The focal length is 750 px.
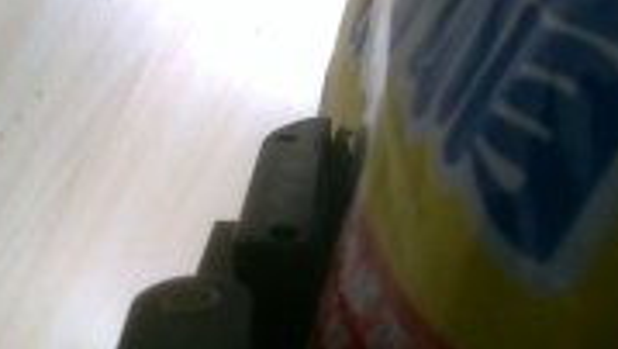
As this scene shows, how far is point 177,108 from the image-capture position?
0.364m

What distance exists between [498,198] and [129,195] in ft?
1.085

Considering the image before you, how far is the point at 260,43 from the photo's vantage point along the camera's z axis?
0.398 metres

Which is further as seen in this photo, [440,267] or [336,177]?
[336,177]

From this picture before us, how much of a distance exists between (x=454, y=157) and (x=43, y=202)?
11.07 inches

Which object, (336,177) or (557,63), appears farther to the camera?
(336,177)

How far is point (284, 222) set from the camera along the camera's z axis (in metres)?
0.096

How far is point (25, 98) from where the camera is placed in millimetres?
267

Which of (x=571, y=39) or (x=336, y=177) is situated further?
(x=336, y=177)

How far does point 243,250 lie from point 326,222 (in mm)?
13

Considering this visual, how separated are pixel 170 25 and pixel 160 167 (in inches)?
3.46

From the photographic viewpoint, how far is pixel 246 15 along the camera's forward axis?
370 millimetres

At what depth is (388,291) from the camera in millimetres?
64

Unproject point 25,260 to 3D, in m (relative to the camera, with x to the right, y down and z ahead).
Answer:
(-0.119, 0.036, 0.327)

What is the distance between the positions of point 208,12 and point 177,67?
0.094 feet

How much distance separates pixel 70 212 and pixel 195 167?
0.300ft

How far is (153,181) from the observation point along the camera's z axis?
38.4 centimetres

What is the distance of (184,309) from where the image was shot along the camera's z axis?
0.081 meters

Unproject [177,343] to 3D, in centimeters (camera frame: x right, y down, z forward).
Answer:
(-1.3, 1.7, 7.6)

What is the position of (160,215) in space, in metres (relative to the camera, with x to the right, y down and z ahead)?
(-0.078, 0.022, 0.407)

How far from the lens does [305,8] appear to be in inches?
16.50
